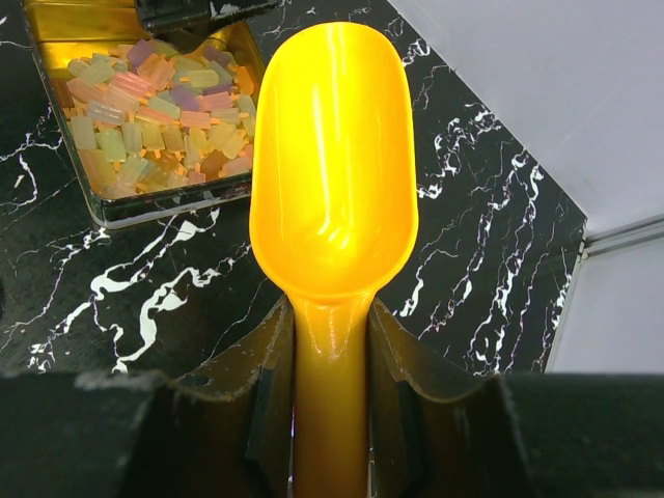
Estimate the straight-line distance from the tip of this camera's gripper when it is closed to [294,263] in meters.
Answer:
0.021

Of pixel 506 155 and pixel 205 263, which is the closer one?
pixel 205 263

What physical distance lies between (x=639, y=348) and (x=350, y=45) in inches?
20.30

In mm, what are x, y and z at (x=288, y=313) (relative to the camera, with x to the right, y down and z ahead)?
(-15, 19, 127)

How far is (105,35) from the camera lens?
34.7cm

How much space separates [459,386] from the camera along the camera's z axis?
7.0cm

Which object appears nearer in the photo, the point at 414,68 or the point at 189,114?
the point at 189,114

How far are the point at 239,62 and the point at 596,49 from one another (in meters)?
0.421

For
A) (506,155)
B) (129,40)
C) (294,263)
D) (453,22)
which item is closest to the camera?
(294,263)

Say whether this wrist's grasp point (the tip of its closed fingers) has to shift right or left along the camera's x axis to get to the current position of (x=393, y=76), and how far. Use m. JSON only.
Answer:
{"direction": "right", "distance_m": 0.025}

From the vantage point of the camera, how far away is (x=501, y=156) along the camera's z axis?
58.8cm

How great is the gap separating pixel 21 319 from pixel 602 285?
691 mm

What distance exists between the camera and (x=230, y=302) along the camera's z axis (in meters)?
0.349

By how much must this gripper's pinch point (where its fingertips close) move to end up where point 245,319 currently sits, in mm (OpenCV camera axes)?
(-77, 37, 202)

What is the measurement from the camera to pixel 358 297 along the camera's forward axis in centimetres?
12.6

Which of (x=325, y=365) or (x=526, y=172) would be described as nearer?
(x=325, y=365)

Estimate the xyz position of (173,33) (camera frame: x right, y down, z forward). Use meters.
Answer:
(-0.133, -0.181, 0.330)

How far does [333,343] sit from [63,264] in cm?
26.9

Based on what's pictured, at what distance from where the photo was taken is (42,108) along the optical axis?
1.058ft

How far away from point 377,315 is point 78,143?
0.312 metres

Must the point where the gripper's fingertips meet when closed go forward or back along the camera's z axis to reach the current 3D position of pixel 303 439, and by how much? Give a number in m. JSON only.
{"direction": "back", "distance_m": 0.029}

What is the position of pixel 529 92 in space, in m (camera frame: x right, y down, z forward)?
(0.270, -0.224, 0.561)

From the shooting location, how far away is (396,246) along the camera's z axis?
141mm

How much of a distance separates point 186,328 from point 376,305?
0.242 metres

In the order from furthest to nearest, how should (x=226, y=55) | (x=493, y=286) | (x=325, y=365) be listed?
(x=493, y=286)
(x=226, y=55)
(x=325, y=365)

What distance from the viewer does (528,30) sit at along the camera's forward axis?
50.6 centimetres

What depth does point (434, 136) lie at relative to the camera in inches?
20.87
